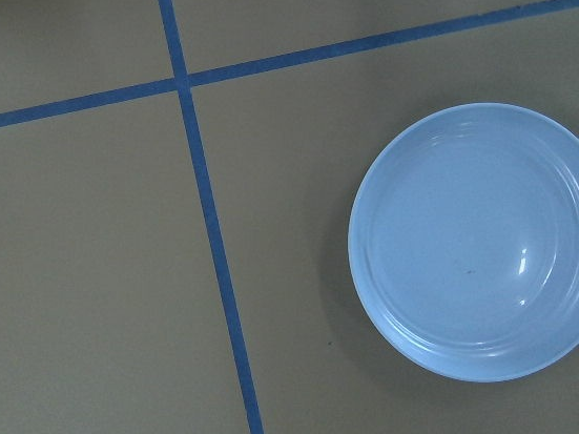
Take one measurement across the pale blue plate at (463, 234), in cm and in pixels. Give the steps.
Physical size ≈ 20.3 cm
Edges: (463, 105), (463, 379)
Size in pixels = 379 - 105 = 274 px
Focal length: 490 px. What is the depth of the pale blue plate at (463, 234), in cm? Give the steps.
Distance = focal length × physical size / size in pixels = 490 × 20.3 / 274 = 36.3 cm
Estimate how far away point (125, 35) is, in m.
0.378
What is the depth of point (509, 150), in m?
0.373
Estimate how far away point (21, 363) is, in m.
0.373
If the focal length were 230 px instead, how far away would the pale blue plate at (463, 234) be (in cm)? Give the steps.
Distance = focal length × physical size / size in pixels = 230 × 20.3 / 274 = 17.0 cm
